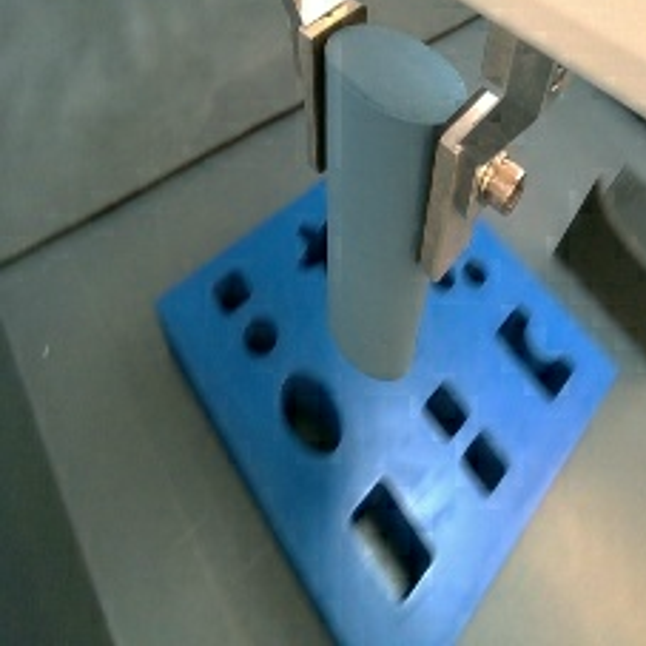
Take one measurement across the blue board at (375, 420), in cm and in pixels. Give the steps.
Actual span ≈ 23.0 cm
Edges: (261, 501), (550, 299)
Span in the image = √((550 - 261)² + (501 - 299)²) = 353 px
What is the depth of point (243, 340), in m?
0.289
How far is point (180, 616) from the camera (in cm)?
25.7
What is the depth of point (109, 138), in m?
0.365
